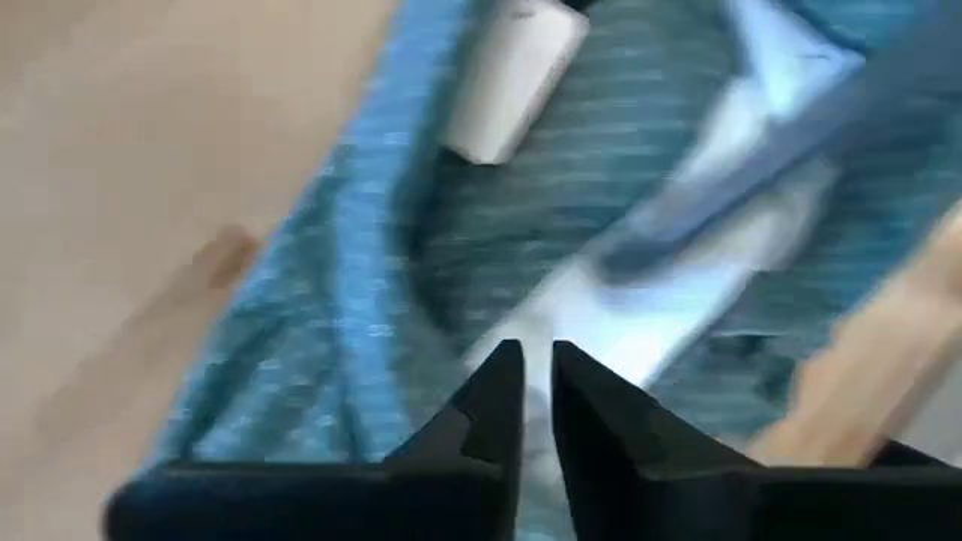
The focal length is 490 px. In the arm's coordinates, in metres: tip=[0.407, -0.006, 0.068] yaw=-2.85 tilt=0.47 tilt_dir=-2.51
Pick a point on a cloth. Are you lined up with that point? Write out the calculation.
Cloth: at (423, 238)
Where the gripper would land: (440, 302)
Error right in the image ≈ -0.004 m
Error up in the image ≈ 0.021 m
Image right, in the arm's axes = (cos(yaw), sin(yaw)) = (cos(-2.85), sin(-2.85)) = (-0.958, -0.287)
Image up, in the arm's axes = (-sin(yaw), cos(yaw)) = (0.287, -0.958)
Move = error right * image right + error up * image up = -0.004 * (-0.958, -0.287) + 0.021 * (0.287, -0.958) = (0.010, -0.019) m
Target = tip + move = (0.407, -0.006) + (0.010, -0.019) = (0.417, -0.025) m
Length of the move = sqrt(0.010^2 + (-0.019)^2) = 0.021 m
Lined up (within 0.02 m)? 0.021 >= 0.02, so no
